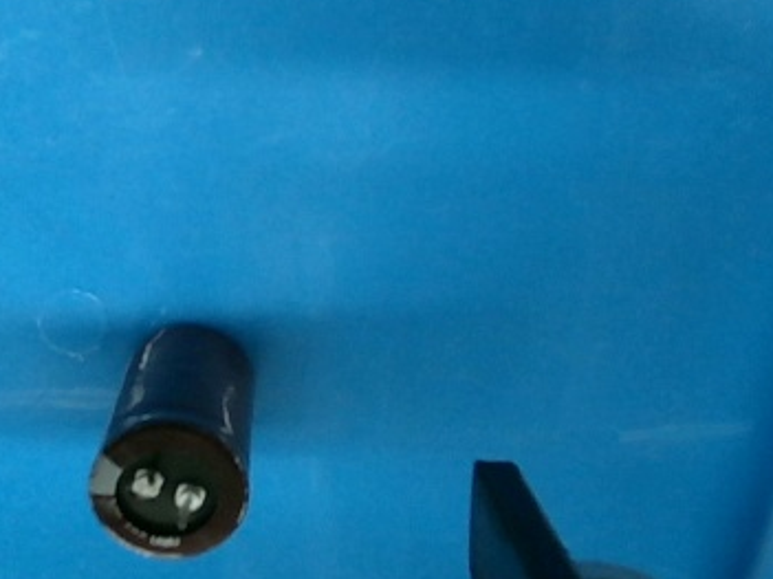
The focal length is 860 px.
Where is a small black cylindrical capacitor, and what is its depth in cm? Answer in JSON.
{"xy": [172, 443], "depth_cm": 15.6}
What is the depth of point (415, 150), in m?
0.18
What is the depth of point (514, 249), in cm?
18.8
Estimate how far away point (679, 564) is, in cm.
21.1
